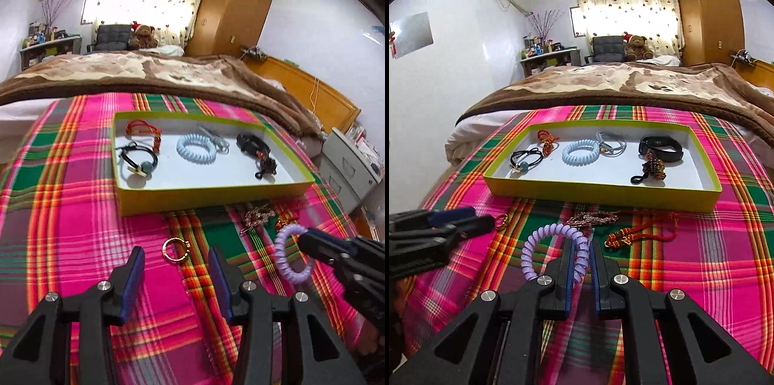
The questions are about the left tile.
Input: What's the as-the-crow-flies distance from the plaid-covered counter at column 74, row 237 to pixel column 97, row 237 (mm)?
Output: 20 mm
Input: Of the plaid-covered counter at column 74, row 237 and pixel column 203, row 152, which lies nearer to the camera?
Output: the plaid-covered counter at column 74, row 237
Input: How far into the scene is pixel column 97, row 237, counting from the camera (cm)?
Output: 12.9 cm
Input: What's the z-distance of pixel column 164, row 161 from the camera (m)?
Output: 0.213 m
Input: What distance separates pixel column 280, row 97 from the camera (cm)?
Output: 91.6 cm
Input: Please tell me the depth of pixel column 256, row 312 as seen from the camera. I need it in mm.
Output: 59 mm
